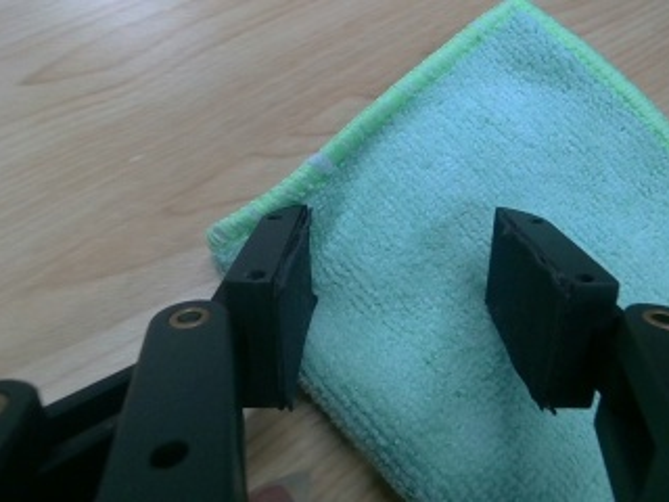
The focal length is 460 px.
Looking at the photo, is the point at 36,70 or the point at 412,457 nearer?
the point at 412,457

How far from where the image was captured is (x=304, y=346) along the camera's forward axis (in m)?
0.095

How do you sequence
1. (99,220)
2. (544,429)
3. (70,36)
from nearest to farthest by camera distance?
1. (544,429)
2. (99,220)
3. (70,36)

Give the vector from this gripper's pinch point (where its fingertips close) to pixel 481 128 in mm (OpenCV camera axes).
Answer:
(22, -36, 14)

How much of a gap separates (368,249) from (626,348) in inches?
2.18

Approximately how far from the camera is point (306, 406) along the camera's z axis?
9.5cm

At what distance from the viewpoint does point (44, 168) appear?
121 mm

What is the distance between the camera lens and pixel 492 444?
90 millimetres

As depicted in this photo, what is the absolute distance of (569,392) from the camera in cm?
7.4

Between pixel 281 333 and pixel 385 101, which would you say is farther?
pixel 385 101

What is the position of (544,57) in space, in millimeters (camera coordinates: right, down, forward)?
(66, -61, 137)

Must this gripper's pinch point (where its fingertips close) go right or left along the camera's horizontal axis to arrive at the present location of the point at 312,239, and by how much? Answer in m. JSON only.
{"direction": "left", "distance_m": 0.024}

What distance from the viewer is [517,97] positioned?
0.132 meters

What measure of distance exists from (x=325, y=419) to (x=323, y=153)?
0.200 ft

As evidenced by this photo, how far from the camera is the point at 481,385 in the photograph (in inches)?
3.71

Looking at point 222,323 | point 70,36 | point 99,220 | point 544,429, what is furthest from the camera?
point 70,36

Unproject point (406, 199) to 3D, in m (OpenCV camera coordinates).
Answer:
(0.018, -0.013, 0.110)

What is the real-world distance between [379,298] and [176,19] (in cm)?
10.8

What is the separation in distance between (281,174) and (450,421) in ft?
0.245

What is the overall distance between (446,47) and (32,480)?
5.37 inches

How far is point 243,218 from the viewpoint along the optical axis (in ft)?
0.357

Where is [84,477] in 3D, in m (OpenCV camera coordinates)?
(-0.034, 0.031, 0.064)

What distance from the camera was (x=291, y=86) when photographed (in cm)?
13.6

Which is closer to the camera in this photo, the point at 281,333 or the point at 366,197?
the point at 281,333

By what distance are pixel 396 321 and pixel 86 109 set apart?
10.1 cm

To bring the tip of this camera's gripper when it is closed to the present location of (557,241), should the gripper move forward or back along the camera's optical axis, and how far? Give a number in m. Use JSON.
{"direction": "back", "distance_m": 0.027}

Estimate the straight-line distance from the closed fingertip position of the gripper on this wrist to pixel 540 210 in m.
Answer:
0.038
